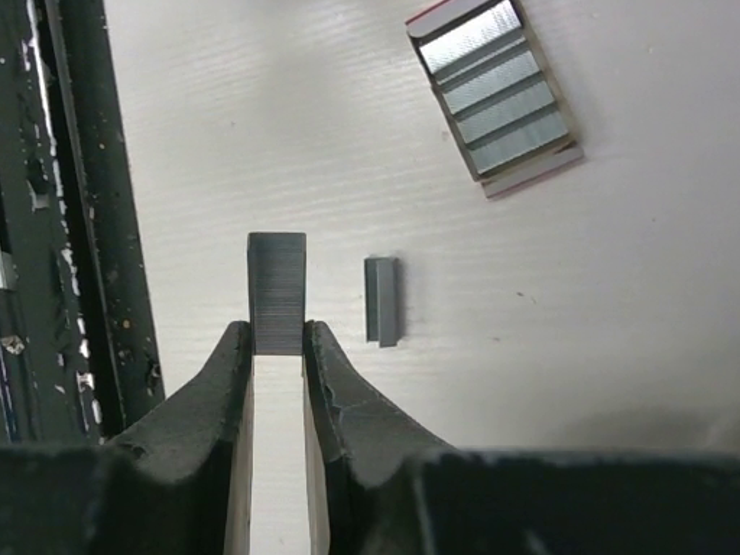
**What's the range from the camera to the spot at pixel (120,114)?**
About 29.1 centimetres.

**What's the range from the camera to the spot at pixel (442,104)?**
About 25.2 centimetres.

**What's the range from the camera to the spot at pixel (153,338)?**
About 30.9 centimetres.

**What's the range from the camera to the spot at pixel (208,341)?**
About 29.5 centimetres.

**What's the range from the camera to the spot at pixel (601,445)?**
About 26.2 centimetres.

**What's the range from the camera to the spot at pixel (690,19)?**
About 23.4 centimetres.

